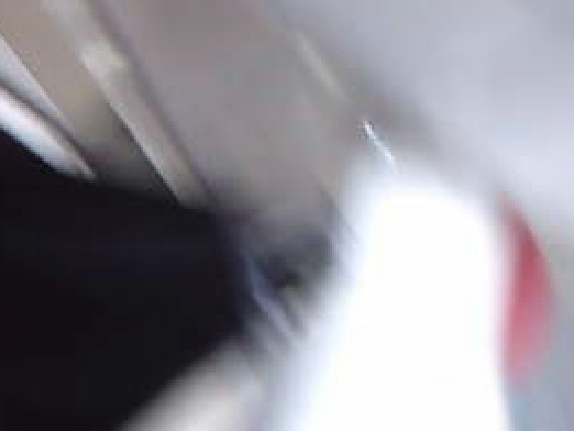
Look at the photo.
the spot at pixel x=203, y=278 depth estimate: 18.8 cm
the spot at pixel x=3, y=368 z distance from camera: 17.2 cm
the spot at pixel x=550, y=75 vs the spot at pixel x=130, y=374 nearer: the spot at pixel x=550, y=75
measured distance the spot at pixel x=203, y=278 to the spot at pixel x=498, y=47: 12.2 cm
the spot at pixel x=469, y=5 z-depth: 7.2 cm
